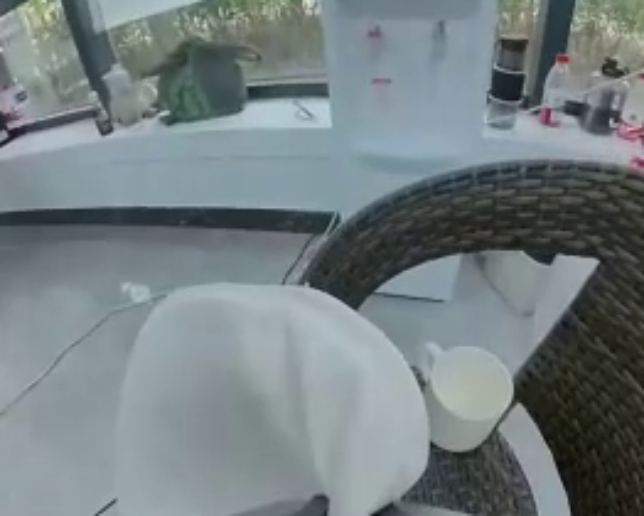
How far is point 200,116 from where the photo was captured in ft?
4.107

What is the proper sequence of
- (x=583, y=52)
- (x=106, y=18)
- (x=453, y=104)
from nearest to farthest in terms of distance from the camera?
(x=453, y=104)
(x=583, y=52)
(x=106, y=18)

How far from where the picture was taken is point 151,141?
1239mm

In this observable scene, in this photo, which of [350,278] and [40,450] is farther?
[40,450]

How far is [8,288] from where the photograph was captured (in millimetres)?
1345

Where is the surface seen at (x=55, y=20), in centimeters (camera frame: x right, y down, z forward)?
(-114.0, -105.0, 132.7)

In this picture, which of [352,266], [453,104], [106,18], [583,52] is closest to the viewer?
[352,266]

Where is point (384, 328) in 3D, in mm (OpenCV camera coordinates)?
(169, 188, 979)

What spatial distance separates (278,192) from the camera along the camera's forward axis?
1249 millimetres

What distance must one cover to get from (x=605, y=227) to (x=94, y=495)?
106.6 cm

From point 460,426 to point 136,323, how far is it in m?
1.057

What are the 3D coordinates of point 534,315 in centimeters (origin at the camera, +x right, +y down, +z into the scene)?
(58.5, 14.7, 92.4)

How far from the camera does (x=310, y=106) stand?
1.210m

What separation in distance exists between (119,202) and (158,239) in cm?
25.8

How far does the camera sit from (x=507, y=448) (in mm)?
352

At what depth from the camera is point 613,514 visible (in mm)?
216

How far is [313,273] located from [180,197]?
1.112 meters

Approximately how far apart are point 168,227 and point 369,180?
96.0 cm

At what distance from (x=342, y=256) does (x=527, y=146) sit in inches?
31.57

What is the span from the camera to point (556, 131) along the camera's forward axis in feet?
3.125

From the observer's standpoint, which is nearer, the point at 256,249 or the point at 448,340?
the point at 448,340

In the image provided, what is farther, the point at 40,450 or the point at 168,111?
the point at 168,111

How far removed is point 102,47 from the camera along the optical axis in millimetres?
1363
